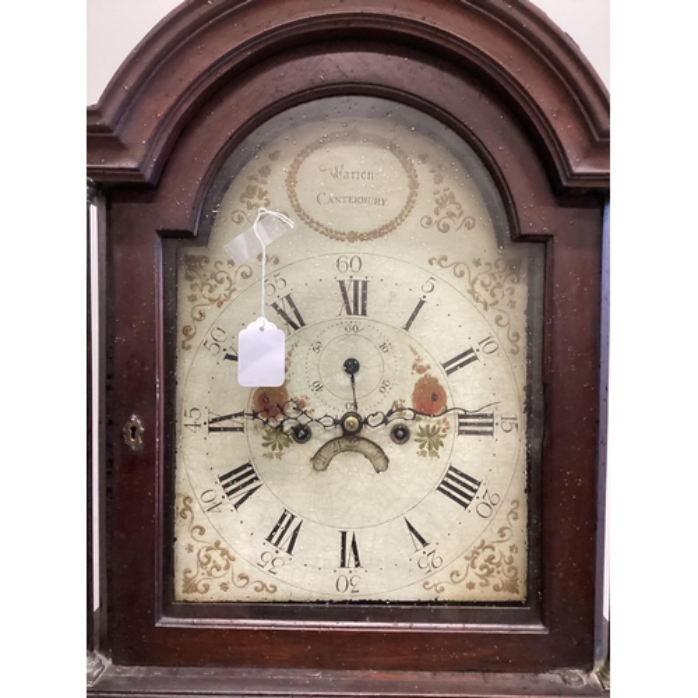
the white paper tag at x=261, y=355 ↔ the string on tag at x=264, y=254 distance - 3.4 in
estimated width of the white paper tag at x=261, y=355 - 1.6 in
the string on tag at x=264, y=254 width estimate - 0.1 in
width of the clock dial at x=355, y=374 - 12.1 in
